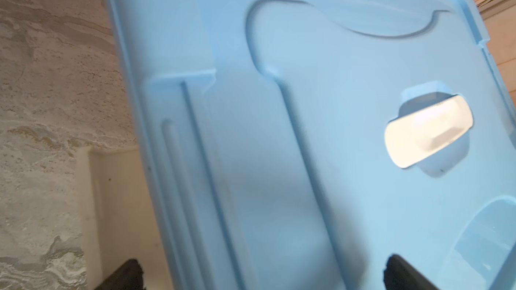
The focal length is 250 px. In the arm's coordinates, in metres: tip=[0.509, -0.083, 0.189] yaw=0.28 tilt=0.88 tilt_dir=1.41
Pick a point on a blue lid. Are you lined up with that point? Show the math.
Blue lid: pixel (290, 38)
Where the gripper would land if it went straight down: (260, 272)
Gap right in the picture ≈ 0.009 m
Gap up in the picture ≈ 0.094 m
Picture right, in the arm's axes = (cos(yaw), sin(yaw)) = (cos(0.28), sin(0.28)) = (0.961, 0.276)
Picture up, in the arm's axes = (-sin(yaw), cos(yaw)) = (-0.276, 0.961)
Move = gap right × picture right + gap up × picture up = 0.009 × (0.961, 0.276) + 0.094 × (-0.276, 0.961) = (-0.017, 0.093) m
Goal = tip + move = (0.509, -0.083) + (-0.017, 0.093) = (0.492, 0.010) m
Distance to move = √((-0.017)² + 0.093²) = 0.095 m
Lined up (within 0.02 m)? 0.095 ≥ 0.02, so no
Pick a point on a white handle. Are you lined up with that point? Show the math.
White handle: pixel (417, 134)
Where the gripper would land if it went straight down: (260, 272)
Gap right in the picture ≈ 0.101 m
Gap up in the picture ≈ 0.062 m
Picture right, in the arm's axes = (cos(yaw), sin(yaw)) = (cos(0.28), sin(0.28)) = (0.961, 0.276)
Picture up, in the arm's axes = (-sin(yaw), cos(yaw)) = (-0.276, 0.961)
Move = gap right × picture right + gap up × picture up = 0.101 × (0.961, 0.276) + 0.062 × (-0.276, 0.961) = (0.080, 0.087) m
Goal = tip + move = (0.509, -0.083) + (0.080, 0.087) = (0.589, 0.004) m
Distance to move = √(0.080² + 0.087²) = 0.118 m
Lined up (within 0.02 m)? 0.118 ≥ 0.02, so no
